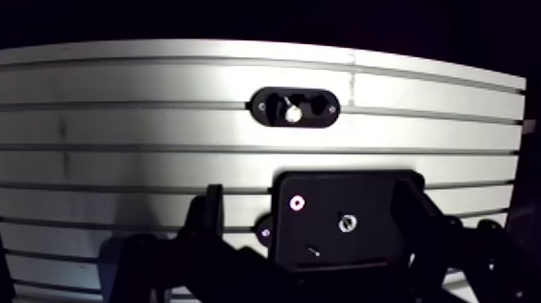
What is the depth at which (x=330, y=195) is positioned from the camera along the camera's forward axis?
1.427ft

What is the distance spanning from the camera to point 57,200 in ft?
1.240

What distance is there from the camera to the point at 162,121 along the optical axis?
0.385m

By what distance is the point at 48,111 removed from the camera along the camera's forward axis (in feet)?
1.170

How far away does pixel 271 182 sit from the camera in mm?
421

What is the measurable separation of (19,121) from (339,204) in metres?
0.416

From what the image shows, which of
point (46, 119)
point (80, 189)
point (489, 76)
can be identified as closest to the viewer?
point (46, 119)

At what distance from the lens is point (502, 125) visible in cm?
47.0

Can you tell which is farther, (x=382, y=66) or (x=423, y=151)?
(x=423, y=151)

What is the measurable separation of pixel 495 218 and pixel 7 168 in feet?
2.418

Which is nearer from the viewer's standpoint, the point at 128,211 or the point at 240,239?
the point at 128,211

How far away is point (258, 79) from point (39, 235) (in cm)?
34.7

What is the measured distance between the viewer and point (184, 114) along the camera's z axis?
38.8cm

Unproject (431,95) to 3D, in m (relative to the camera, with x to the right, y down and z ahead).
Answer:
(0.217, -0.075, 0.436)

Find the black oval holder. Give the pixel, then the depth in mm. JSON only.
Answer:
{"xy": [269, 106], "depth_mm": 393}

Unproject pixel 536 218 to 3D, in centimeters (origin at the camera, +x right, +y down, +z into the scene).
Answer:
(176.6, 43.9, 180.5)

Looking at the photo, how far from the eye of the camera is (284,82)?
1.311ft

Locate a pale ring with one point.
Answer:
[297,204]

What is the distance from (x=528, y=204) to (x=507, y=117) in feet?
6.031
